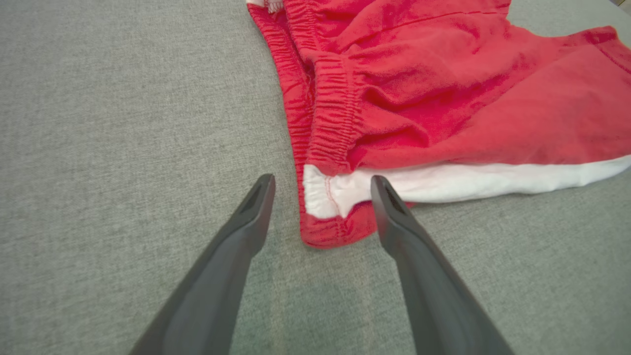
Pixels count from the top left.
**Question:** Which one is more distant from the lens: the spot at pixel (141,13) or the spot at pixel (68,90)?
**Answer:** The spot at pixel (141,13).

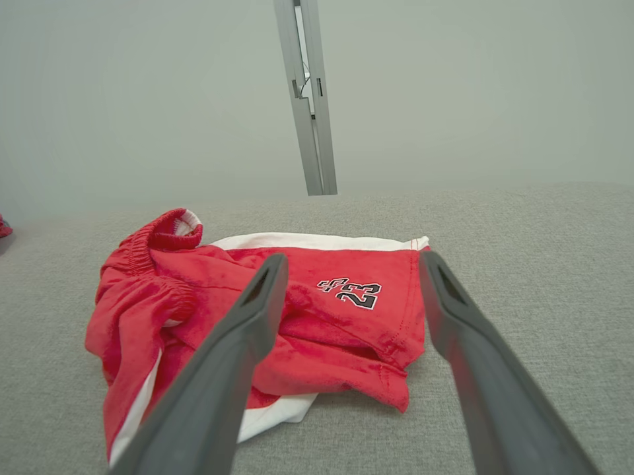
**Question:** Which one is more distant from the lens: the spot at pixel (500,319) or the spot at pixel (271,211)?
**Answer:** The spot at pixel (271,211).

